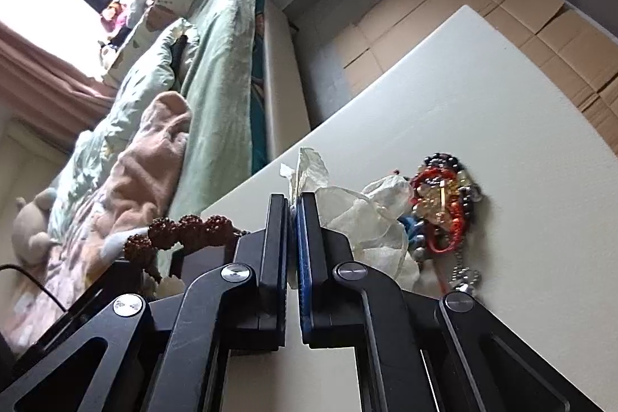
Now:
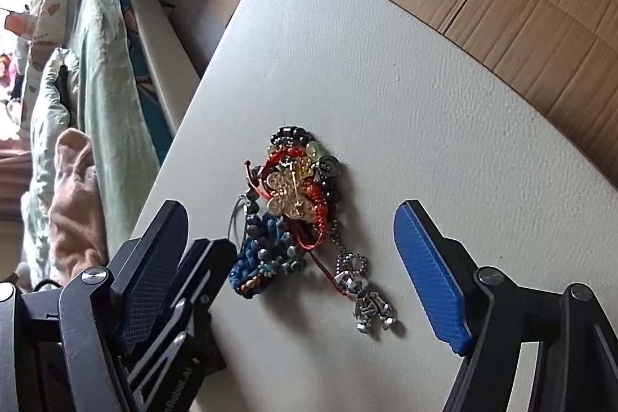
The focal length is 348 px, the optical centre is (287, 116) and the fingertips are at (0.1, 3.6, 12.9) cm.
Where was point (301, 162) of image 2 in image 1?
[451, 183]
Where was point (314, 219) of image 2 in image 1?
[451, 229]
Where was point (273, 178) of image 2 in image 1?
[424, 188]
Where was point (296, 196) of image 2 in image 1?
[441, 207]
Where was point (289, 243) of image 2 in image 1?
[419, 244]
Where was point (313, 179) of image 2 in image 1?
[459, 198]
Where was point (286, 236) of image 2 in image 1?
[418, 238]
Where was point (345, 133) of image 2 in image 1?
[491, 174]
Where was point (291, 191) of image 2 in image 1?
[437, 202]
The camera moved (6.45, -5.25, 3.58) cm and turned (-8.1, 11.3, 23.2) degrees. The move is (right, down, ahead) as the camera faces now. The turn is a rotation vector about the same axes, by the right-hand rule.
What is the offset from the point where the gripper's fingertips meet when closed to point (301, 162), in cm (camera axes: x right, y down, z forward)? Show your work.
In image 1: (451, 183)
Lens distortion: large, but it mostly cancels out here
Without the rotation = (451, 183) rotated by (8.1, -11.3, -23.2) degrees = (377, 80)
Parallax in y = 80 − 162 = -82 px
Pixels from centre = 80 − 116 = -36 px
Depth = (focal length × move down − pixels from centre × move ahead) ÷ parallax = (348 × (-5.25) − (-36) × 3.58) ÷ (-82) = (-1827 − (-128.88)) ÷ (-82) = -1698.12 ÷ (-82) = 20.7 cm
Right of the camera = (x − centre x) × depth ÷ focal length = (301 − 287) × 20.7 ÷ 348 = 0.8 cm
Down from the camera = (y − centre y) × depth ÷ focal length = (162 − 116) × 20.7 ÷ 348 = 2.7 cm
From the fingertips = (right, down, depth) − fingertips = (0.8, 2.7, 20.7) − (0.1, 3.6, 12.9) = (0.7, -0.9, 7.8) cm
Would closing now pinch that exact spot? no
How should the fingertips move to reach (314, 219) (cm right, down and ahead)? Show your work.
In image 1: (451, 229)
Lens distortion: large, but it mostly cancels out here
Without the rotation = (451, 229) rotated by (8.1, -11.3, -23.2) degrees = (391, 119)
Parallax in y = 119 − 219 = -100 px
Pixels from centre = 119 − 116 = 3 px
Depth = (focal length × move down − pixels from centre × move ahead) ÷ parallax = (348 × (-5.25) − 3 × 3.58) ÷ (-100) = (-1827 − 10.74) ÷ (-100) = -1837.74 ÷ (-100) = 18.4 cm
Right of the camera ≈ 1.5 cm
Down from the camera ≈ 5.6 cm
From the fingertips = (right, down, depth) − fingertips = (1.5, 5.6, 18.4) − (0.1, 3.6, 12.9) = (1.4, 2.0, 5.5) cm
Would closing now pinch that exact spot? no
